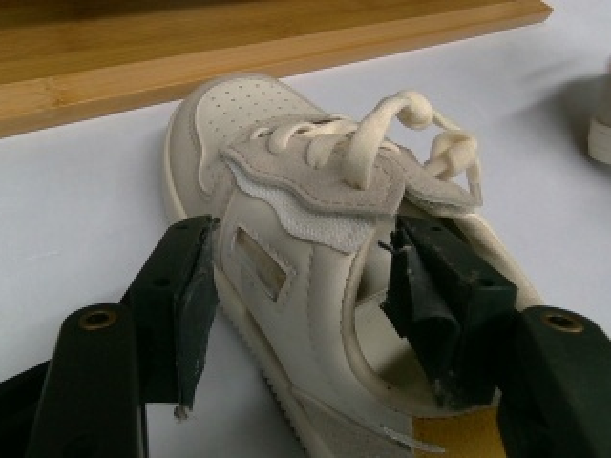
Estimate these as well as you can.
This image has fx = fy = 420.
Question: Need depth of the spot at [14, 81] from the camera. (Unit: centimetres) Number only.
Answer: 16.7

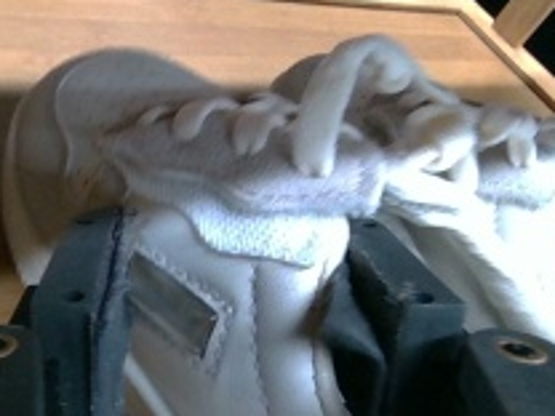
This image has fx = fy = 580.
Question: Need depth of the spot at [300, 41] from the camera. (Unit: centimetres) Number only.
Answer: 27.3

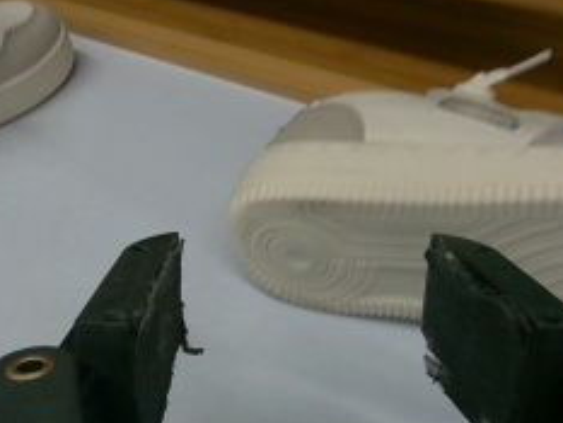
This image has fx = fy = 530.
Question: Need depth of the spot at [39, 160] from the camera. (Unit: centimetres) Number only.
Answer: 24.8

